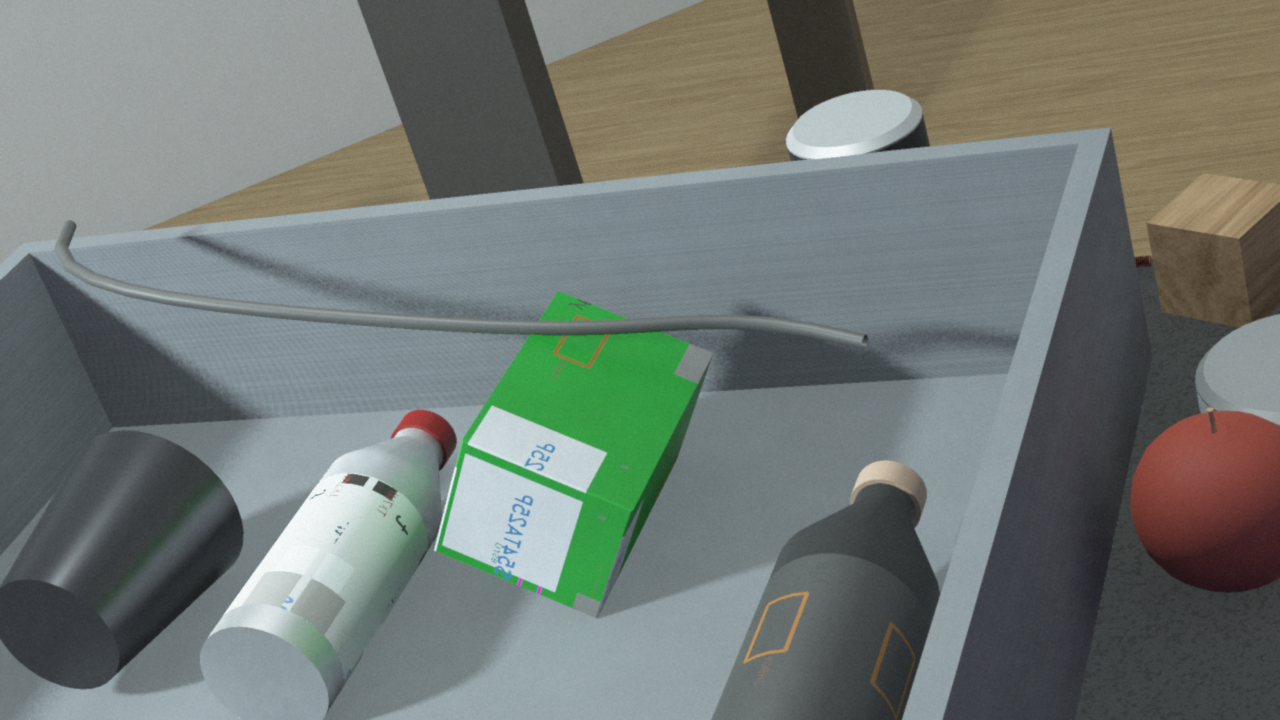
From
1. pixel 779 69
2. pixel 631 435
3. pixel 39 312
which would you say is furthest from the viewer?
pixel 779 69

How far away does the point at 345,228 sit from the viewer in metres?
1.065

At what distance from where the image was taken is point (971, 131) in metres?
3.377

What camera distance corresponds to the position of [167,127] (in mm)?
3941

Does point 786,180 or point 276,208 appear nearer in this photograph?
point 786,180

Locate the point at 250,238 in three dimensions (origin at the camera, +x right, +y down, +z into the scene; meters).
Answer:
(-0.203, -0.063, 1.088)

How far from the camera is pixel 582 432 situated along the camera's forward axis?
90.0 centimetres

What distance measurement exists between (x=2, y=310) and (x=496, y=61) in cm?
139.0

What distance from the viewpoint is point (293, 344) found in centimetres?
112.0

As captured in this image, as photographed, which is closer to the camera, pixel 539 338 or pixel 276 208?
pixel 539 338

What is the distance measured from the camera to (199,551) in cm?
97.0

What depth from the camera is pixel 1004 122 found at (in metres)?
3.372

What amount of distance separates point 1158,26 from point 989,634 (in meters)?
3.016

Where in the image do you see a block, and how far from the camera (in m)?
(1219, 250), 0.957 m

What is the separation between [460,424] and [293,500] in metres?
0.094

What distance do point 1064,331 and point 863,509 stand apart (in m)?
0.105

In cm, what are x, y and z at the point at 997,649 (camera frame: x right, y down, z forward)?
(11.7, 9.5, 68.3)

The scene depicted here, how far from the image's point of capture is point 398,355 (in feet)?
3.613
